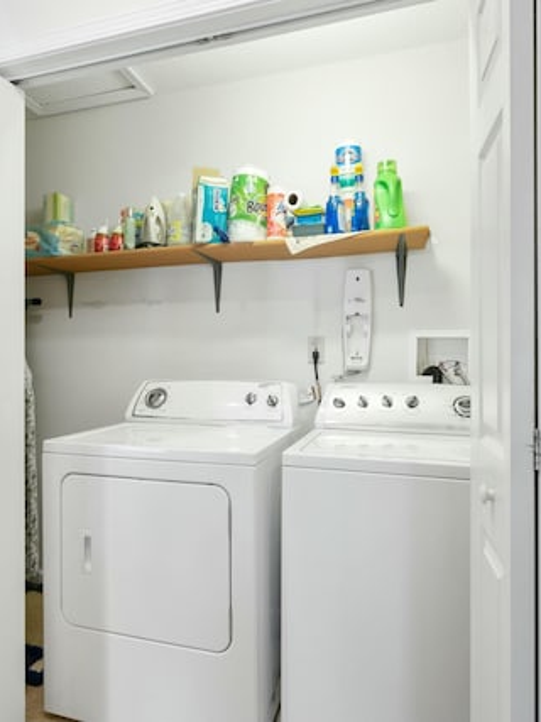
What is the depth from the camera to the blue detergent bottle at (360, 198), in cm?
187.9
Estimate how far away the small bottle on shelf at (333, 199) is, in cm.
190.5
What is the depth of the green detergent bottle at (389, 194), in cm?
186.2
